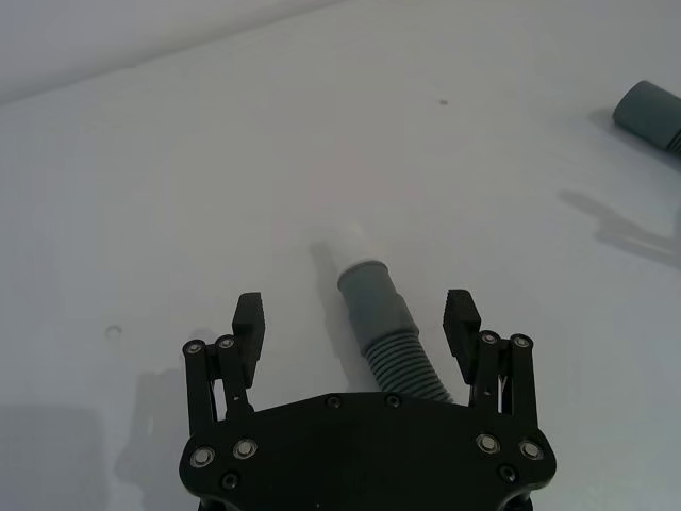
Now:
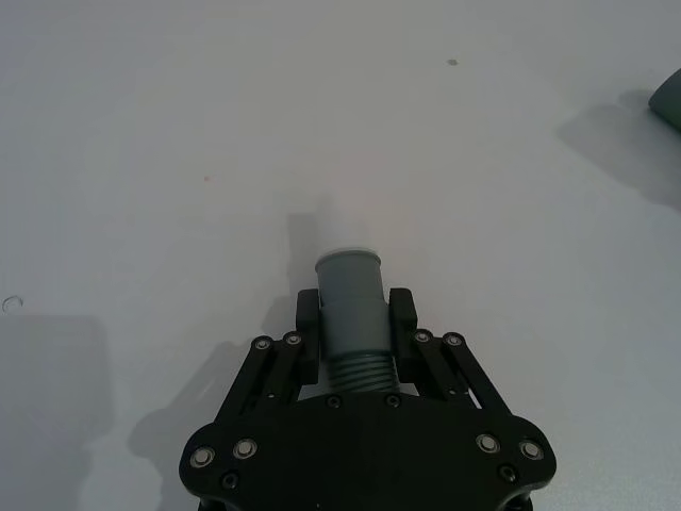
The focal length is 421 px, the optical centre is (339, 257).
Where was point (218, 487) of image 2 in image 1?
on the gripper
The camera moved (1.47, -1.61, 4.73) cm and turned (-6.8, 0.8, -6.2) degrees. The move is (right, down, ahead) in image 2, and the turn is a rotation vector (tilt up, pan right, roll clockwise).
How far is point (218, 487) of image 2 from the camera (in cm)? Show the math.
Match in image 1: it moves with the camera, so can't triangulate
Depth by eye ≈ 8.8 cm
